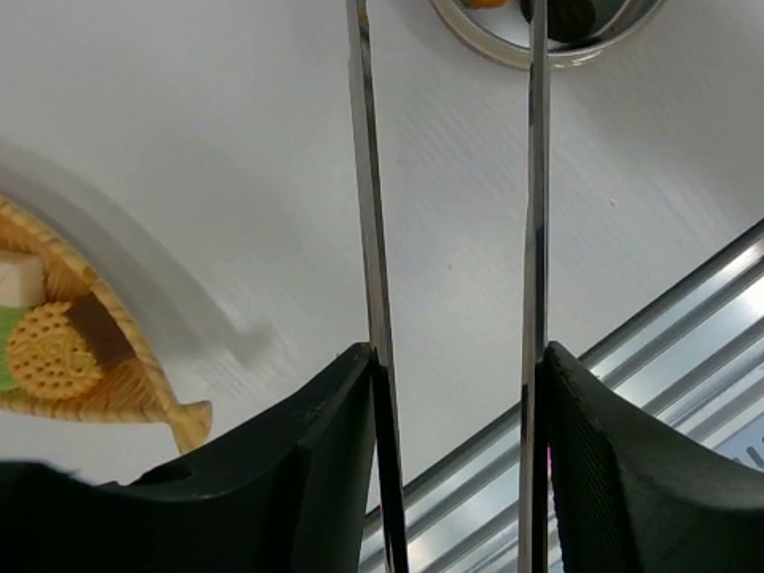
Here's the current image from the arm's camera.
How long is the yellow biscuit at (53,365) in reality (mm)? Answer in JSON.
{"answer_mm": 48}
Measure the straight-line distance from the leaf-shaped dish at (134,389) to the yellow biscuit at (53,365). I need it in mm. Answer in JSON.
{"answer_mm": 40}
